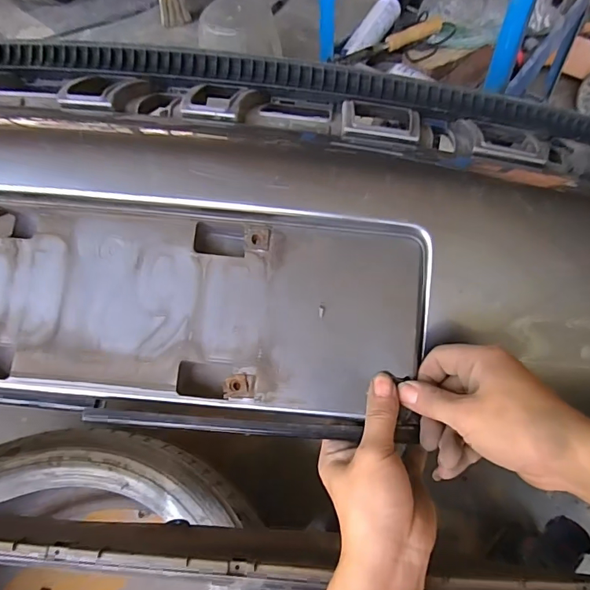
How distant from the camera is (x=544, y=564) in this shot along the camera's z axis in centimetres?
57.2

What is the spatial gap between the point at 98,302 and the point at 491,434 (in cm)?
30.3

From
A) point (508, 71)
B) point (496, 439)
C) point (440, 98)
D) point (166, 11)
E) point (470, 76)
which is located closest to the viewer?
point (496, 439)

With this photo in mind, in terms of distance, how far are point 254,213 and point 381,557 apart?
0.265 metres

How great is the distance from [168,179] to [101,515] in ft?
2.520

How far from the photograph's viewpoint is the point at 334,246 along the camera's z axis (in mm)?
358

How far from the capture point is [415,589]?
10.68 inches

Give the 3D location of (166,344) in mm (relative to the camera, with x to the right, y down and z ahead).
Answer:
(-98, 40, 359)

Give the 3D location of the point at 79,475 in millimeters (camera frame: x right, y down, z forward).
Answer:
(-318, 271, 688)

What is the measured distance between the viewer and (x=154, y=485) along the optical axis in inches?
26.14

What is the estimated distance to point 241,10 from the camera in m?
1.572

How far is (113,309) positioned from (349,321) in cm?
18.4

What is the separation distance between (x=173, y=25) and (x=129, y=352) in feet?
6.084

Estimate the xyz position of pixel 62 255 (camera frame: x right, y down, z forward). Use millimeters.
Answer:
(-183, -29, 381)

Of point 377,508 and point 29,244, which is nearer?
point 377,508

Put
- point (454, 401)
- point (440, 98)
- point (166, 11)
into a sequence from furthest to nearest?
point (166, 11) > point (440, 98) > point (454, 401)

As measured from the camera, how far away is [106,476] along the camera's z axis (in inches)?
26.79

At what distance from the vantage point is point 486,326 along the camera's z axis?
36.9cm

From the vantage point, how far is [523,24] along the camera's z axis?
2.174 ft

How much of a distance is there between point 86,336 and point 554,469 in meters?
0.341

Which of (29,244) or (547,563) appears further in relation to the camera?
(547,563)

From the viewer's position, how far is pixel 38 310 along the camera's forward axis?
1.232ft

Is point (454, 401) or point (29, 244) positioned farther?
point (29, 244)
